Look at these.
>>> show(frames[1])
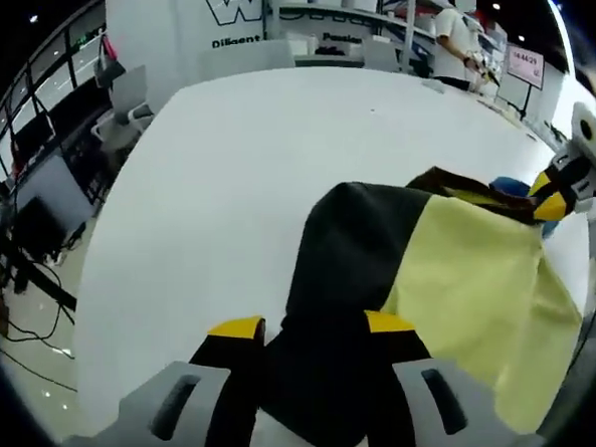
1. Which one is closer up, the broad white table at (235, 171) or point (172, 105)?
The nearer one is the broad white table at (235, 171).
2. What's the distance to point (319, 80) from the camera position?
Roughly 54.1 centimeters.
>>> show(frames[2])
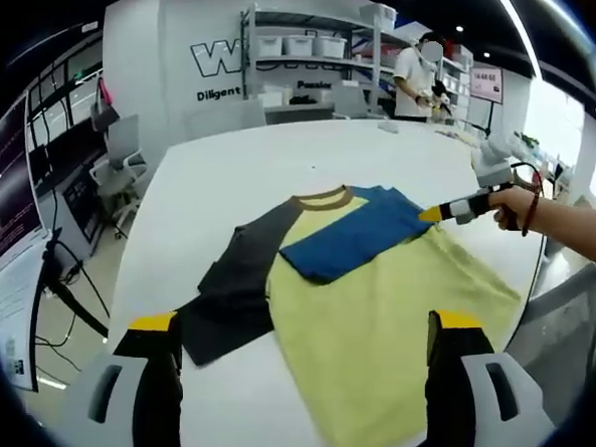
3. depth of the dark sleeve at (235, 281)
It's roughly 27.1 centimeters from the lens.
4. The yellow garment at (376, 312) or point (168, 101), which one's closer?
The yellow garment at (376, 312), I think.
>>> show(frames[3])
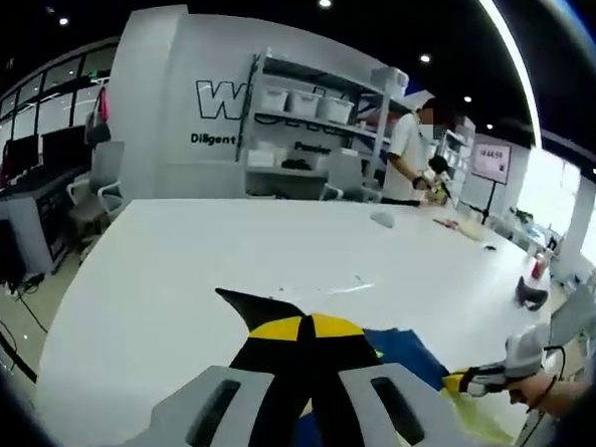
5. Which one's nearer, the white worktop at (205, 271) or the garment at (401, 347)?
Pretty sure it's the garment.
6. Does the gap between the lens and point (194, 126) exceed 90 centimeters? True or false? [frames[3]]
true
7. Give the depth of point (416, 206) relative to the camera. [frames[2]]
Depth: 40.7 centimeters.
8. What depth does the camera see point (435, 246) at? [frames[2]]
About 31.5 centimeters.
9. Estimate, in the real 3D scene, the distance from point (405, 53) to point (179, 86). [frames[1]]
Looks like 252.9 centimeters.
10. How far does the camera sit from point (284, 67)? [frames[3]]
180.3 centimeters, roughly.
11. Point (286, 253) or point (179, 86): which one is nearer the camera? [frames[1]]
Point (286, 253) is nearer.
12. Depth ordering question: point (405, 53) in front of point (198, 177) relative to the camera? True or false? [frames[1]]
false
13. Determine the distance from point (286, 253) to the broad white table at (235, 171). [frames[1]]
Roughly 12.7 centimeters in a straight line.
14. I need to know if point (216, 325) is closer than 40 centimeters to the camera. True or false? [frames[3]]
true
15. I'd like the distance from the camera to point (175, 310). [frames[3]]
Looks like 31.5 centimeters.
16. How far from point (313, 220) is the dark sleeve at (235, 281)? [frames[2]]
The distance is about 17.4 centimeters.
